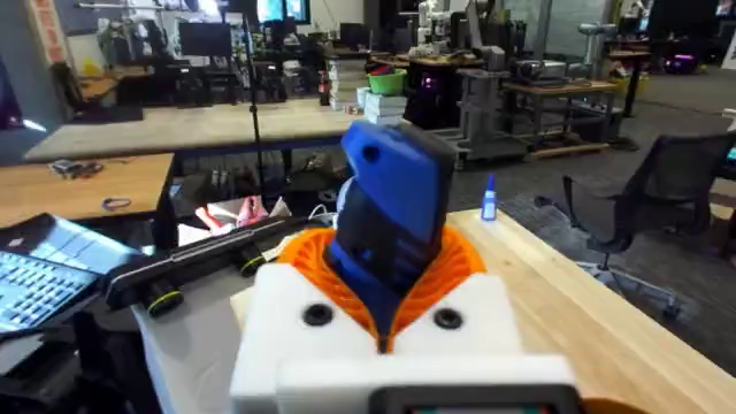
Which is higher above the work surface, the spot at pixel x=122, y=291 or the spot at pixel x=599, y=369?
the spot at pixel x=122, y=291

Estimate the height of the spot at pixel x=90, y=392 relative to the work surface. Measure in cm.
~23.5 cm

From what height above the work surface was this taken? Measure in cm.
~45.0 cm

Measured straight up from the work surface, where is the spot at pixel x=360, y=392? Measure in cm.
~39.1 cm

